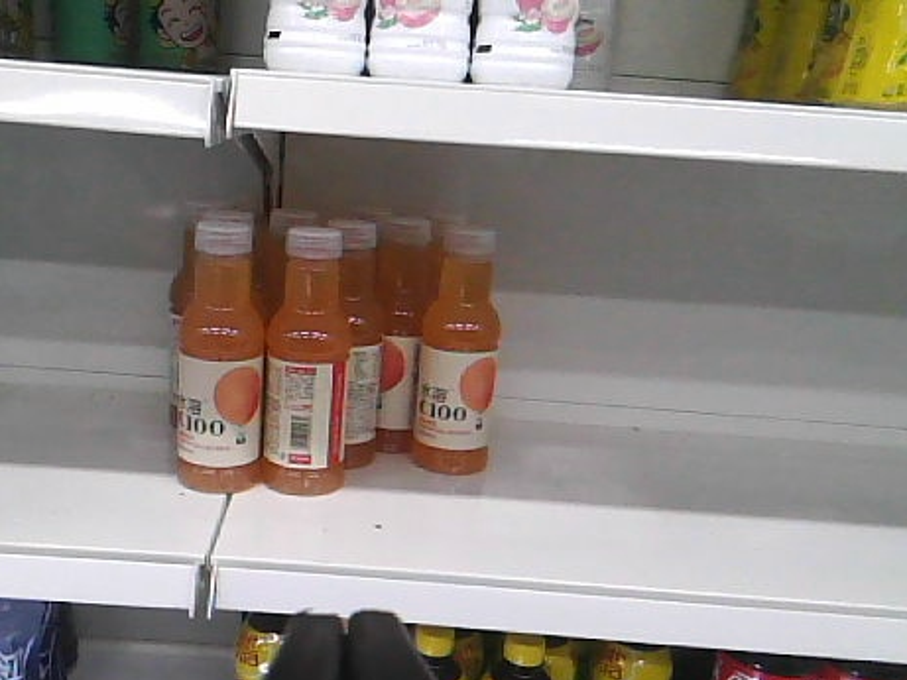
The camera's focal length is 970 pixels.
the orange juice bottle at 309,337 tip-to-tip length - 0.194 m
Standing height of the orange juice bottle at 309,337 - 0.187 m
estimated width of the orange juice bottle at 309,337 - 0.057 m
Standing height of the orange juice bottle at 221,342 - 0.189 m
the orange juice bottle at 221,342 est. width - 0.059 m
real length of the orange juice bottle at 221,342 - 0.197 m
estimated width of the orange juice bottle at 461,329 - 0.057 m
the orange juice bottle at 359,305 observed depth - 0.735 m
